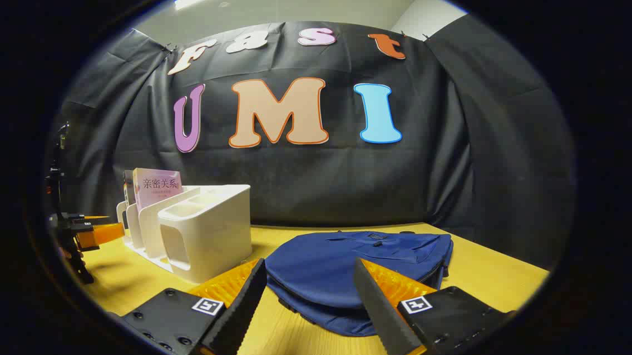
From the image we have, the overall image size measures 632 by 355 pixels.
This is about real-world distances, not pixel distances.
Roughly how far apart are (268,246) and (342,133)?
0.497 metres

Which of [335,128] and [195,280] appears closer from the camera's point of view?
[195,280]

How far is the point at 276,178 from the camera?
65.1cm

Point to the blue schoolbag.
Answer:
(345,269)

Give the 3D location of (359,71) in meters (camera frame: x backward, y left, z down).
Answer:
(-0.577, -0.174, -0.484)

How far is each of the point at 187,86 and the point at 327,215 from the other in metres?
0.873

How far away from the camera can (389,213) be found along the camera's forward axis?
0.642 meters

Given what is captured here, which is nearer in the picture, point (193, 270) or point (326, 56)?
point (193, 270)

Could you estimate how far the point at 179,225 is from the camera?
0.196m

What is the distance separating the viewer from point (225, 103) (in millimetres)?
594

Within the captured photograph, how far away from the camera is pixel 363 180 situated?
2.072 ft

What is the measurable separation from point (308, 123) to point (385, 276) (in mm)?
608

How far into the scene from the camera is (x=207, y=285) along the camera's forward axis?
75 millimetres

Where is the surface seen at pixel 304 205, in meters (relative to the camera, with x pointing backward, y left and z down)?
(-0.658, 0.045, 0.121)

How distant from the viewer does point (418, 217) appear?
0.636 m

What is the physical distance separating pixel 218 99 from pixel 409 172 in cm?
84.1

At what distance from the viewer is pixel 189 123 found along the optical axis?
57.3 centimetres
